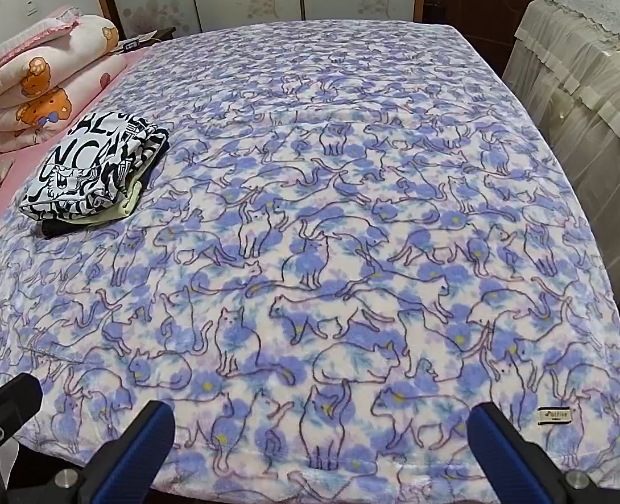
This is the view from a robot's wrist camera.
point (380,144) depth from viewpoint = 0.701 m
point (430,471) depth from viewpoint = 0.342 m
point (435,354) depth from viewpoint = 0.429 m
